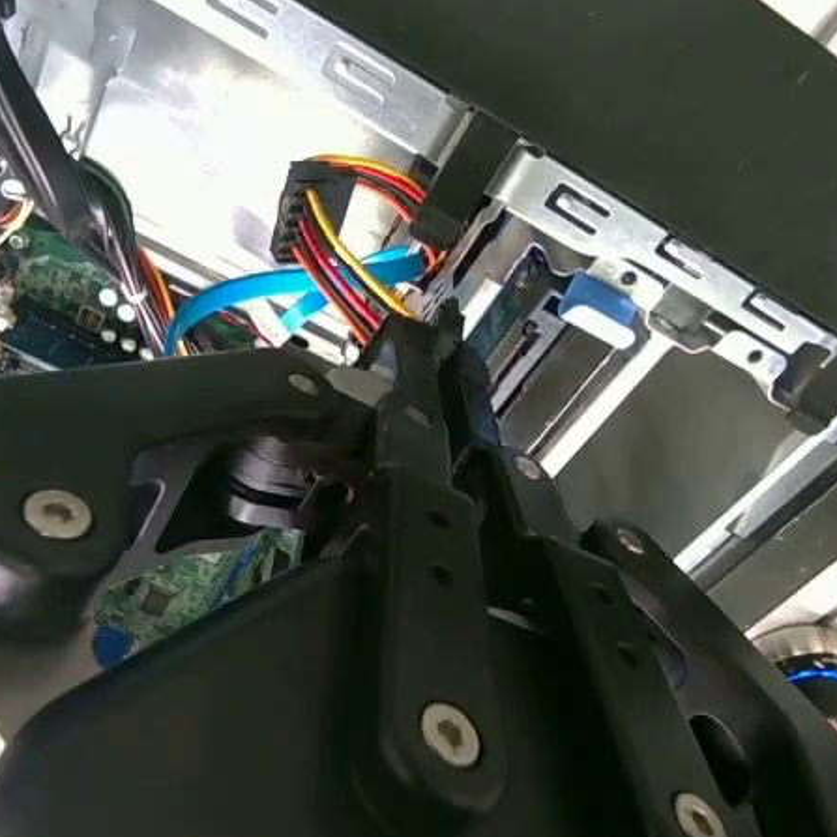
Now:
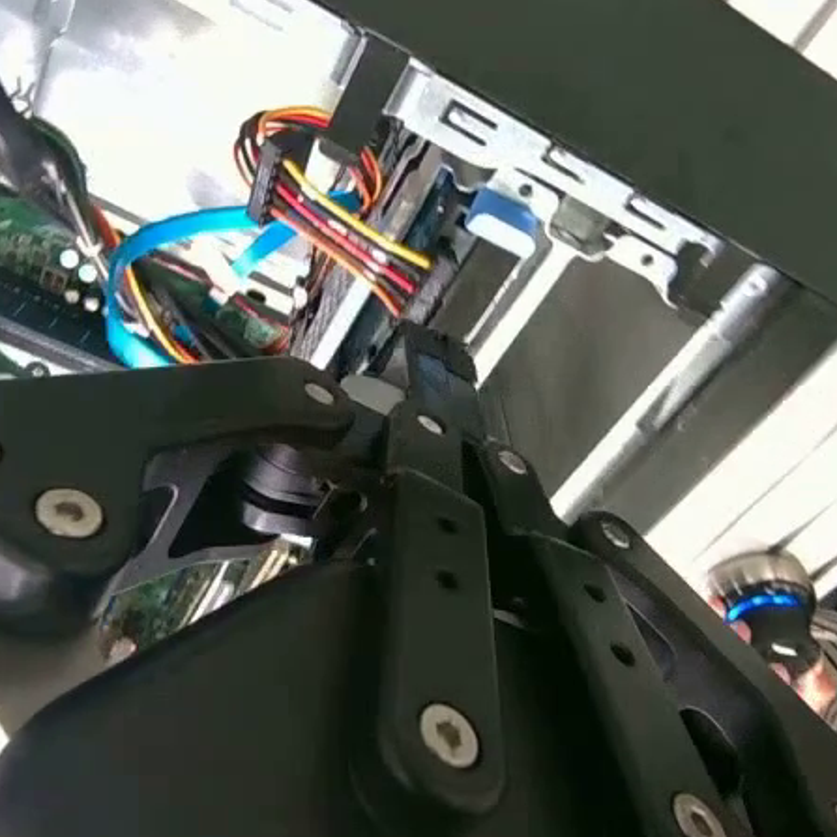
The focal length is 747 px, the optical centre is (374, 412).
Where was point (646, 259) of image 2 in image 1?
[754, 354]
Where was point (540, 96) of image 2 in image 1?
[663, 186]
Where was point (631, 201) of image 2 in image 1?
[751, 299]
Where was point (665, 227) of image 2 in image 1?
[785, 327]
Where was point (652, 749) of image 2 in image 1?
on the gripper
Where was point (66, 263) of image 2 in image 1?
[104, 301]
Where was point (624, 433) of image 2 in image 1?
[714, 537]
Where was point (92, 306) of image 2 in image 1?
[129, 347]
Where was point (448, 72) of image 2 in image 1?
[561, 155]
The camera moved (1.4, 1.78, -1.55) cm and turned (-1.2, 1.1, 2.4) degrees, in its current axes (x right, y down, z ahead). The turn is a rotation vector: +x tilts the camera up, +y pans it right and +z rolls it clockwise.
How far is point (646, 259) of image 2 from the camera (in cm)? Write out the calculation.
In image 1: (754, 354)
Lens distortion: small
With the camera's turn undone = (754, 354) rotated by (1.2, -1.1, -2.4) degrees = (734, 323)
Disparity in x = 734 − 646 = 88 px
Pixels from centre = 734 − 374 = 360 px
Depth = (focal length × move right − pixels from centre × move ahead) / disparity = (747 × 1.4 − 360 × (-1.55)) / 88 = (1045.8 − (-558)) / 88 = 1603.8 / 88 = 18.2 cm
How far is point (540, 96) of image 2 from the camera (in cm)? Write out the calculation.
In image 1: (663, 186)
Lens distortion: small
With the camera's turn undone = (663, 186) rotated by (1.2, -1.1, -2.4) degrees = (639, 159)
Disparity in x = 639 − 540 = 99 px
Pixels from centre = 639 − 374 = 265 px
Depth = (focal length × move right − pixels from centre × move ahead) / disparity = (747 × 1.4 − 265 × (-1.55)) / 99 = (1045.8 − (-410.75)) / 99 = 1456.55 / 99 = 14.7 cm
